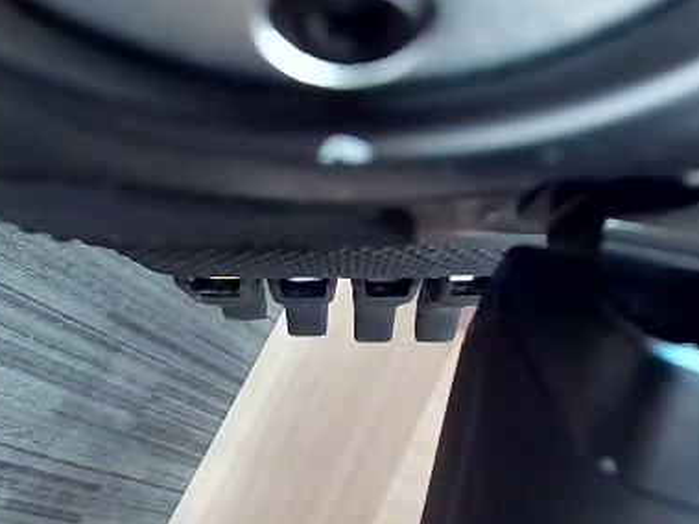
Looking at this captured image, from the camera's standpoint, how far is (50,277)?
0.561m

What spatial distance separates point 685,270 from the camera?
0.046m

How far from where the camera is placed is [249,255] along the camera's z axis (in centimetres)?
8.1

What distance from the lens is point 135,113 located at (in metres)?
0.051

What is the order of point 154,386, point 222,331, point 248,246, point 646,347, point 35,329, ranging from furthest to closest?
point 222,331, point 154,386, point 35,329, point 248,246, point 646,347

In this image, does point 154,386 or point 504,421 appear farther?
point 154,386

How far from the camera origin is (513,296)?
0.169 feet

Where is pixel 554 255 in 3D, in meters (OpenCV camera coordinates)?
(0.019, 0.000, 0.051)

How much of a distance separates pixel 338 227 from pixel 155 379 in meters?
0.660

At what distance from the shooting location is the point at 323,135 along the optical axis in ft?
0.168

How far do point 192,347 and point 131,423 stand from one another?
0.382 feet

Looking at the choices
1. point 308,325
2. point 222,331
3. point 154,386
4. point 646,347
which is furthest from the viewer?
point 222,331

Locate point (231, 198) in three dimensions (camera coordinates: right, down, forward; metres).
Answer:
(-0.012, -0.006, 0.057)

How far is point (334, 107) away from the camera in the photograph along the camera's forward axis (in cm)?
5.0

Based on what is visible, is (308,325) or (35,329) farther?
(35,329)

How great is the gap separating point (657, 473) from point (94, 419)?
2.204 feet

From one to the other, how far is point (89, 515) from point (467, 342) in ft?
2.319

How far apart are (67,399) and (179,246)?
23.89 inches

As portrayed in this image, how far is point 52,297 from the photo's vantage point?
1.853 ft

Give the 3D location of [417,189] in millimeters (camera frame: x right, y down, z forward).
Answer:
(6, -7, 54)

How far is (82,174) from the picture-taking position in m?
0.055

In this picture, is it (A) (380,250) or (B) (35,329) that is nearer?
(A) (380,250)
